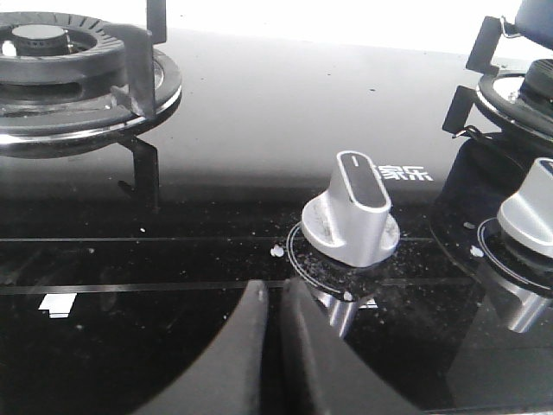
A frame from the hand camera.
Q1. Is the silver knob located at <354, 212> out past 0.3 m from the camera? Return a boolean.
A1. false

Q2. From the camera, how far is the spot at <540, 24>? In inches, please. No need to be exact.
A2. 14 in

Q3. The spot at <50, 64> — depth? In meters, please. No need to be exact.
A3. 0.25 m

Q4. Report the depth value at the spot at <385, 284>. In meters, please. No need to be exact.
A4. 0.18 m

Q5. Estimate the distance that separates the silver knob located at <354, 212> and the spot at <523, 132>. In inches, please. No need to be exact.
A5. 10 in

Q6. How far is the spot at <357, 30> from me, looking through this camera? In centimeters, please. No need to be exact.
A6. 58 cm

